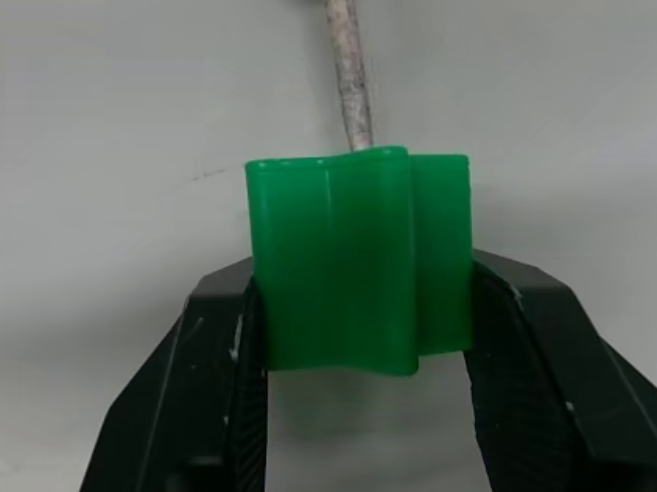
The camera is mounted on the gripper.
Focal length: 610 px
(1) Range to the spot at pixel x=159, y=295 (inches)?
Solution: 3.9 in
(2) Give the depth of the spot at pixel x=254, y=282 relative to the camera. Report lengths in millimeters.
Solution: 83 mm
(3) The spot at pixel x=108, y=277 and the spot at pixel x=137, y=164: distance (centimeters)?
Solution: 2.0 cm
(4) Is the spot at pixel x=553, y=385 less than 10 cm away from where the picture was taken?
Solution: yes
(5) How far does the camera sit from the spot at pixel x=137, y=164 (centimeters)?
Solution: 10.2 cm
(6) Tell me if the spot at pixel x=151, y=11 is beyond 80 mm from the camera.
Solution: yes
